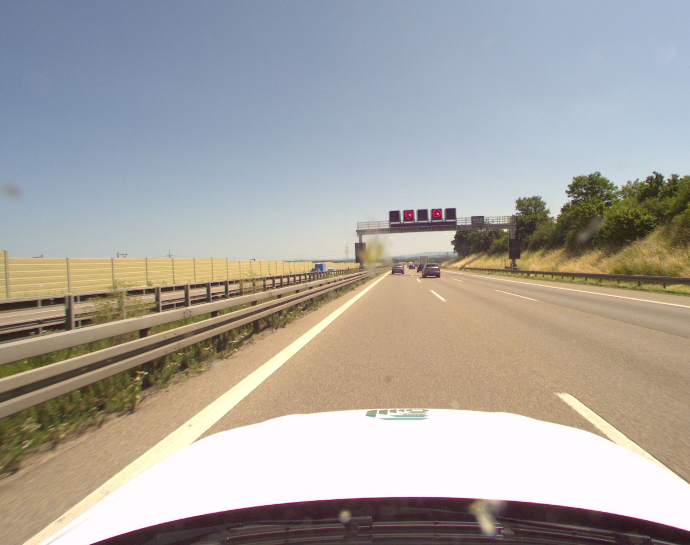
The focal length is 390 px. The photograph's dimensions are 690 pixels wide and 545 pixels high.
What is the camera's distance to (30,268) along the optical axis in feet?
107

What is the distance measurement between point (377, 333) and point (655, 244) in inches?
1054

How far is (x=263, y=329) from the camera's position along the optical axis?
9653 millimetres

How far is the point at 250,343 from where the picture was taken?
7827 millimetres

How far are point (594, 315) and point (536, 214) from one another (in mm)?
57980

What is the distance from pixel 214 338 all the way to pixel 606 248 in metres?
37.4

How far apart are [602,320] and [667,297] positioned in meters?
7.75

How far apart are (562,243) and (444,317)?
44.2 m

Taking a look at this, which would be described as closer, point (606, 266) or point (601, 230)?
point (606, 266)

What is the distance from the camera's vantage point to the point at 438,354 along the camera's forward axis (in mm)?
6345

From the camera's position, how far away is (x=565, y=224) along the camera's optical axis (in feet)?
151

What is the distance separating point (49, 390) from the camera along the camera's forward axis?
383cm

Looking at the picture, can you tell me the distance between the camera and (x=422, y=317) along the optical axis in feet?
35.0

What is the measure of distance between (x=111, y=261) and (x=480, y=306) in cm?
3873

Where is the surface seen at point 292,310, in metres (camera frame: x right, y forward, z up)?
(-1.40, 11.35, -1.07)

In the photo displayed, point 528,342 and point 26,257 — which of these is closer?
point 528,342

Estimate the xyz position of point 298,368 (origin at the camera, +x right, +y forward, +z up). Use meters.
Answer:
(-0.63, 5.84, -1.38)

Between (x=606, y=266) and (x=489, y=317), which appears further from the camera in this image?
(x=606, y=266)

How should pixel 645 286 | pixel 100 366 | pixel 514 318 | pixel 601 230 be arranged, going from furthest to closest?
pixel 601 230
pixel 645 286
pixel 514 318
pixel 100 366

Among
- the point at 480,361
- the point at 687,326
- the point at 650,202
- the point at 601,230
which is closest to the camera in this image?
the point at 480,361

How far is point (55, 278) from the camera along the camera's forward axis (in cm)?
3457

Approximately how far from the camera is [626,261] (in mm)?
24557

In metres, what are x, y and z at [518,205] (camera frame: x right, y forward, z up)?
(34.84, 72.75, 13.09)
